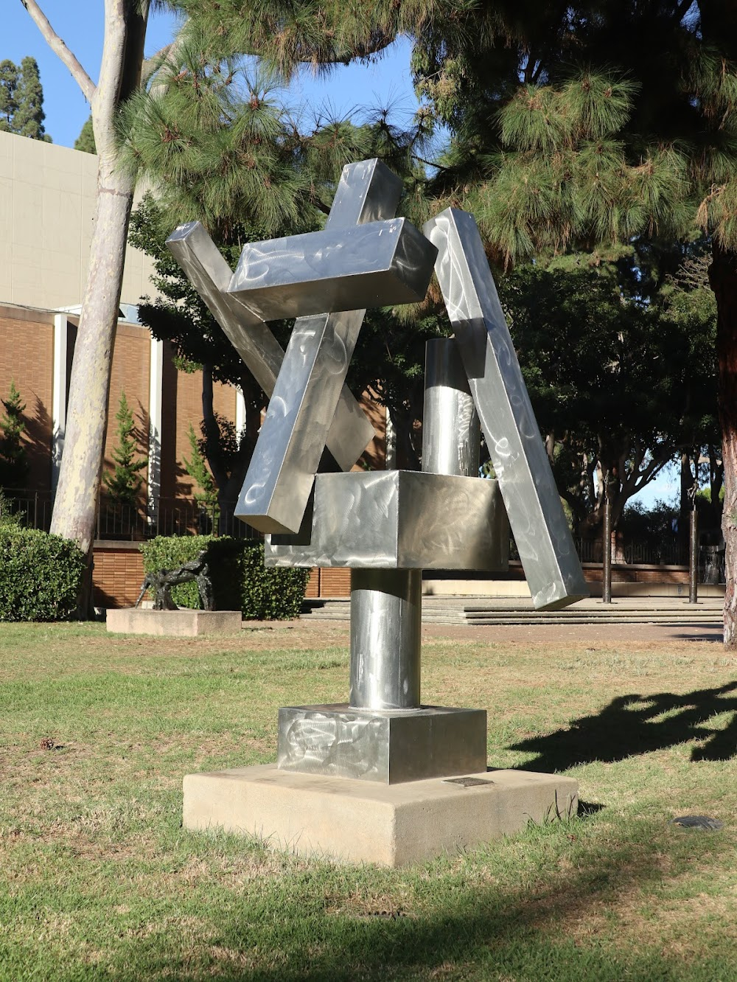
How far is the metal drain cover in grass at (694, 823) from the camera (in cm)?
496.1
